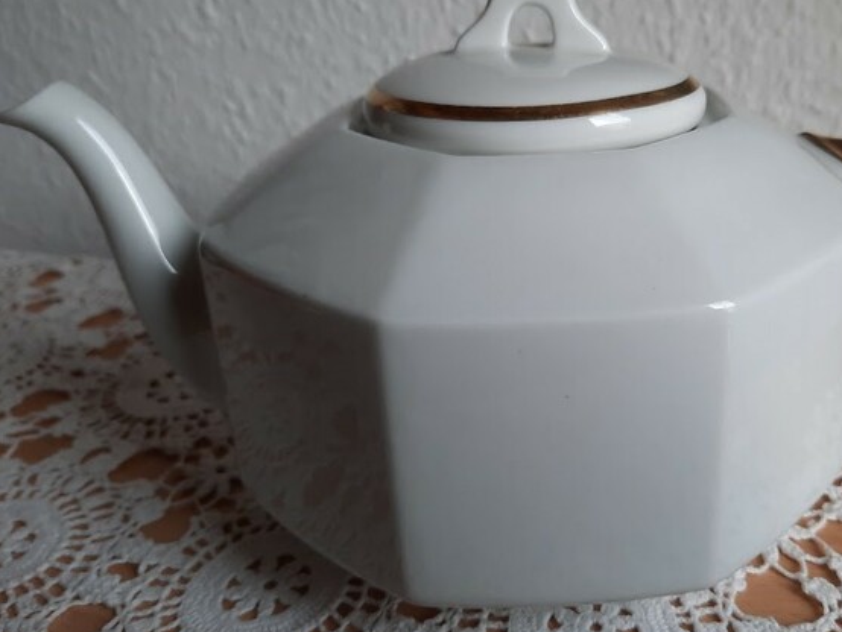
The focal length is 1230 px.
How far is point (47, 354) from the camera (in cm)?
43.9
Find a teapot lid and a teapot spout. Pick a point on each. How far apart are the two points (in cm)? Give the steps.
Teapot lid: pixel (531, 84), depth ≈ 28.9 cm
Teapot spout: pixel (132, 225), depth ≈ 32.1 cm
Gap in the image plane ≈ 10.9 cm
Depth gap = 32.1 - 28.9 = 3.2 cm
Straight-line distance = √(gap in the image plane² + depth gap²) = √(10.9² + 3.2²) = 11.4 cm
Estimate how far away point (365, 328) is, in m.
0.255
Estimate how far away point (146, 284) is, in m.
0.324
